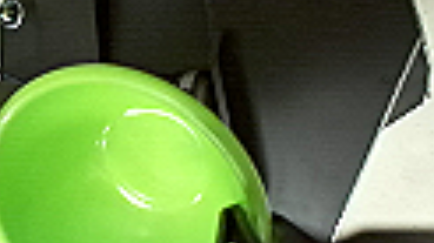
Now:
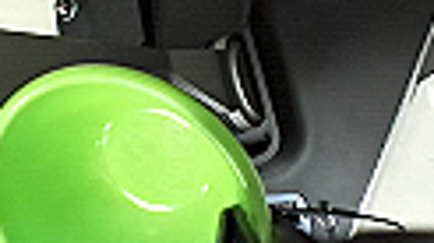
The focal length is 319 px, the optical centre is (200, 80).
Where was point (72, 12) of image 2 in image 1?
[19, 19]
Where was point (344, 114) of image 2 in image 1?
[306, 165]
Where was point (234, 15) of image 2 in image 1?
[200, 47]
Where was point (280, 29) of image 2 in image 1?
[248, 70]
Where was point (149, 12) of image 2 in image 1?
[107, 31]
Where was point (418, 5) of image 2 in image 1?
[383, 62]
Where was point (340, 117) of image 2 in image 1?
[302, 168]
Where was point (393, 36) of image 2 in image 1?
[358, 90]
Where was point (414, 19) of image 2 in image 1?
[379, 76]
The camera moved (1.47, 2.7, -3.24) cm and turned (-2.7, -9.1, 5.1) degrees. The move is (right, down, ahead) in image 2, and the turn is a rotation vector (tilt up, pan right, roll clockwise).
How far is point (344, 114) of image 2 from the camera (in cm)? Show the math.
Match in image 1: (306, 165)
Lens distortion: small
Corrected for the turn = (306, 165) rotated by (2.7, 9.1, -5.1) degrees = (371, 142)
Disparity in y = 142 - 114 = 28 px
Pixels from centre = 142 - 80 = 62 px
Depth = (focal length · move down - pixels from centre · move ahead) / disparity = (319 · 2.7 - 62 · (-3.24)) / 28 = (861.3 - (-200.88)) / 28 = 1062.18 / 28 = 37.9 cm
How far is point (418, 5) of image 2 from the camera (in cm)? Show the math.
Match in image 1: (383, 62)
Lens distortion: small
Corrected for the turn = (383, 62) rotated by (2.7, 9.1, -5.1) degrees = (456, 23)
Disparity in x = 456 - 418 = 38 px
Pixels from centre = 456 - 200 = 256 px
Depth = (focal length · move right - pixels from centre · move ahead) / disparity = (319 · 1.47 - 256 · (-3.24)) / 38 = (468.93 - (-829.44)) / 38 = 1298.37 / 38 = 34.2 cm
